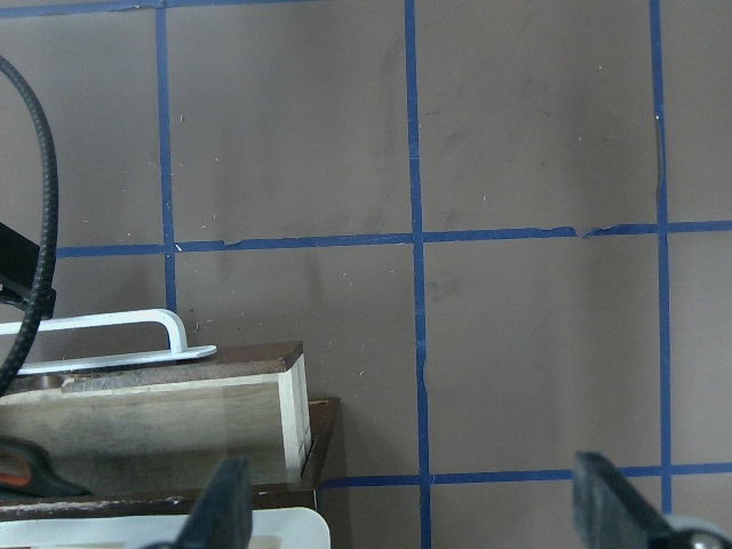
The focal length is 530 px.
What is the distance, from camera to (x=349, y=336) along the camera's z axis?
0.522 metres

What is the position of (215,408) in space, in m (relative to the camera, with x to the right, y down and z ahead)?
(-0.114, 0.100, 0.399)

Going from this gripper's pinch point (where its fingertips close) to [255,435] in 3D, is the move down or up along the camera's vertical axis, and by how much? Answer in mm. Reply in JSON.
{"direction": "down", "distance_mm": 61}

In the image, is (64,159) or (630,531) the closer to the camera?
(630,531)

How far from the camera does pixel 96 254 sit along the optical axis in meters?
0.523

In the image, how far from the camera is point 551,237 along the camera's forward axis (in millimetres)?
517

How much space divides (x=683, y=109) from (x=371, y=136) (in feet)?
0.994

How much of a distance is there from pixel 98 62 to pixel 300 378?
1.235 feet

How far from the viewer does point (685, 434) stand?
0.520m

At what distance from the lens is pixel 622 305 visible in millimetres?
518

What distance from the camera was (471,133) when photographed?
1.688ft

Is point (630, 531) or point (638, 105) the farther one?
point (638, 105)

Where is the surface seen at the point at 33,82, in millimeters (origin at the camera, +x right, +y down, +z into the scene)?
(-327, -190, 518)

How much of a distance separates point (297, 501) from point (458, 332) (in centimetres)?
25.8

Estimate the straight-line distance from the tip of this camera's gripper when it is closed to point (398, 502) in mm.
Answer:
401

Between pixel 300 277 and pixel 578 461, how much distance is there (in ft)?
1.316

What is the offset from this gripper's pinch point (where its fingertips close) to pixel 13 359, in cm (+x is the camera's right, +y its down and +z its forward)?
(-22.1, -0.8, 15.2)

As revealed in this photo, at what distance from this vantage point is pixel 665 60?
1.673 ft

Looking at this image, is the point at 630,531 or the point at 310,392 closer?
the point at 630,531

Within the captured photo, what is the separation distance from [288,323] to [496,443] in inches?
9.31

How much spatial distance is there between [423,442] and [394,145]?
11.49 inches

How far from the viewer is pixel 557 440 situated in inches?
20.55

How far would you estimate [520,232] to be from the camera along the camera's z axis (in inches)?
20.36

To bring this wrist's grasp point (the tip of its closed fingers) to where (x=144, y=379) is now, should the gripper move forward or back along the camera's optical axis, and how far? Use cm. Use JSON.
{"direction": "forward", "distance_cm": 22.1}

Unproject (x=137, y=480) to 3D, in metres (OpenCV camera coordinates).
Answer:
(-0.173, 0.154, 0.399)
